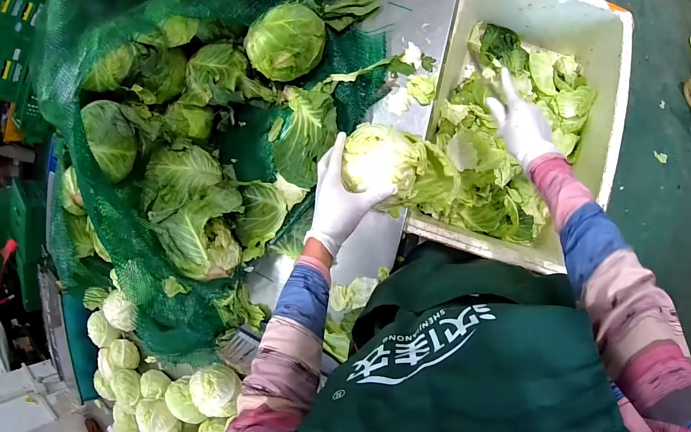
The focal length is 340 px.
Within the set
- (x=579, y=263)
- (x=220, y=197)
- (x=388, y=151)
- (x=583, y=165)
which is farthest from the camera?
(x=583, y=165)

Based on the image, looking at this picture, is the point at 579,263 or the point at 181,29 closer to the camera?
the point at 579,263

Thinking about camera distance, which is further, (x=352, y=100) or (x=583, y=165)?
(x=583, y=165)

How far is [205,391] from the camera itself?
1.957 feet

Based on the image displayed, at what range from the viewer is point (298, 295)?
388 mm

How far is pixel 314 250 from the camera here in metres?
0.422

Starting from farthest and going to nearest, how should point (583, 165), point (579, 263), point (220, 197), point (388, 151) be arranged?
point (583, 165)
point (220, 197)
point (388, 151)
point (579, 263)

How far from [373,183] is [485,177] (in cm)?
36.4

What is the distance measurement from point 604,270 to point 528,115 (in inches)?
9.26

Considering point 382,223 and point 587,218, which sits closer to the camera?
point 587,218

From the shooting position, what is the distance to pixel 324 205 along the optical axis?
1.489ft

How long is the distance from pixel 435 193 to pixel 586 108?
56.2 centimetres

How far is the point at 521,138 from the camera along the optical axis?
15.41 inches

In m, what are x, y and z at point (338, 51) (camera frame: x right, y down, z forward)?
(-0.019, -0.291, 0.552)

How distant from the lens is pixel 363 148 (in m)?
0.458

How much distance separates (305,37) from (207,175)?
0.301 meters

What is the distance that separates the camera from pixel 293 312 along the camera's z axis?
37.9 centimetres

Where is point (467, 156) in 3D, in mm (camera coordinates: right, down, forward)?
(264, -129, 689)

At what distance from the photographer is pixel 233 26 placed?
55.7 centimetres

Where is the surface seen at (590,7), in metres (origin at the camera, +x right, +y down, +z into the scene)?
(0.561, -0.489, 0.517)

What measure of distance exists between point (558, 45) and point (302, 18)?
0.796 m

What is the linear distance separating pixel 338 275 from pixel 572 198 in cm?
41.4

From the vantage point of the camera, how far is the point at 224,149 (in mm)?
684
